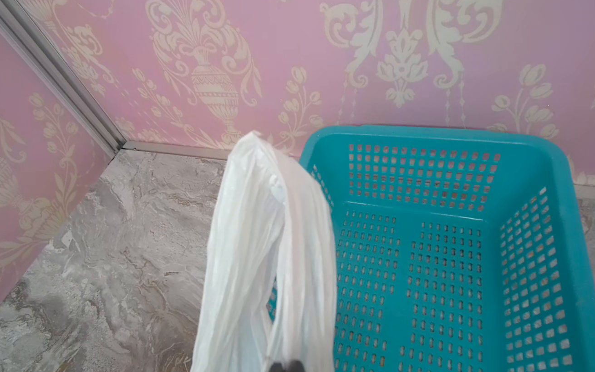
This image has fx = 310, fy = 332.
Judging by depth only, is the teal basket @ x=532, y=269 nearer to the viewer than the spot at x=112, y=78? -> Yes.
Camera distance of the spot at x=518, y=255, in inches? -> 12.6 inches.
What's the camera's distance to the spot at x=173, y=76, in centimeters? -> 50.5 centimeters.
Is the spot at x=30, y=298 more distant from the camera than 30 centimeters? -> Yes.
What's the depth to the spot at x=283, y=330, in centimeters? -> 9.4 centimeters.
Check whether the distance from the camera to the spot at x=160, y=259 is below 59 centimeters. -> Yes.
